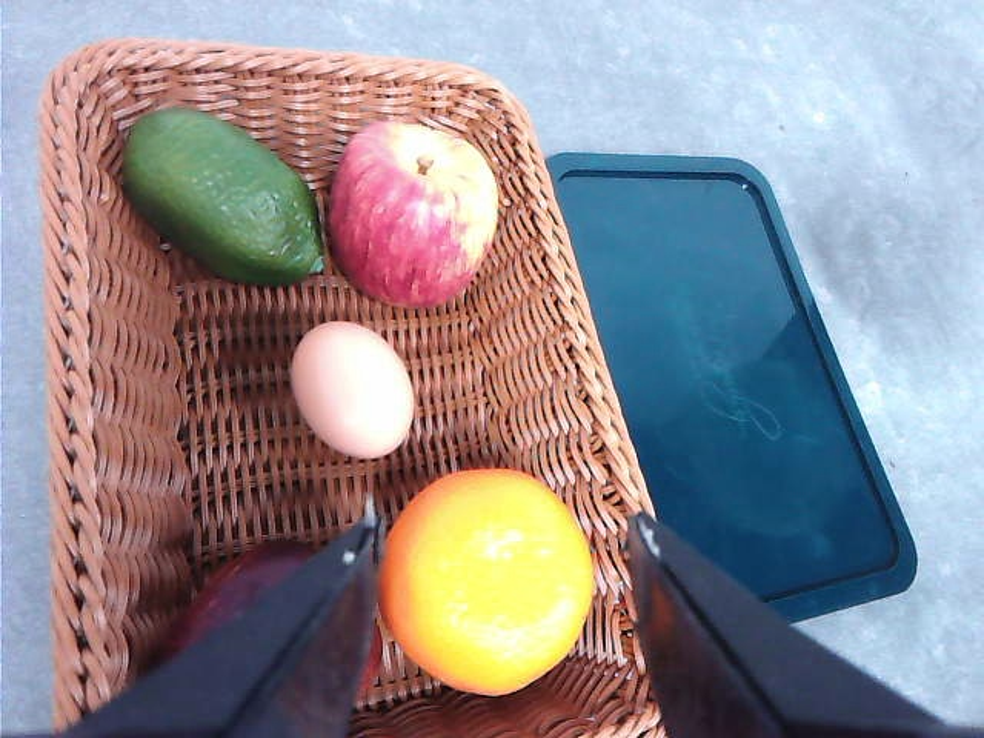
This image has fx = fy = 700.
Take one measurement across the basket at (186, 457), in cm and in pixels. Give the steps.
True size: about 19.6 cm
Edges: (50, 396), (609, 382)
Size in the image = sqrt((609 - 50)^2 + (396 - 382)^2) = 559 px
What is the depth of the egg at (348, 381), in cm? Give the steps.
True size: about 5.8 cm
Edges: (320, 325), (385, 454)
Size in the image = sqrt((385 - 320)^2 + (454 - 325)^2) = 144 px
Depth = focal length * true size / size in the image = 700 * 5.8 / 144 = 28.2 cm
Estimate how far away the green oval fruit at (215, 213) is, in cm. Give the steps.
True size: about 5.2 cm
Edges: (189, 252), (262, 146)
Size in the image = sqrt((262 - 189)^2 + (252 - 146)^2) = 129 px
Depth = focal length * true size / size in the image = 700 * 5.2 / 129 = 28.2 cm
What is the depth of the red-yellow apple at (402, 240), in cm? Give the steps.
True size: about 7.4 cm
Edges: (384, 300), (437, 131)
Size in the image = sqrt((437 - 384)^2 + (300 - 131)^2) = 177 px
Depth = focal length * true size / size in the image = 700 * 7.4 / 177 = 29.3 cm
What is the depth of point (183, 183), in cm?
26.2
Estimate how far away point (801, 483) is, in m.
0.375
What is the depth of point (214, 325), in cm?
29.8
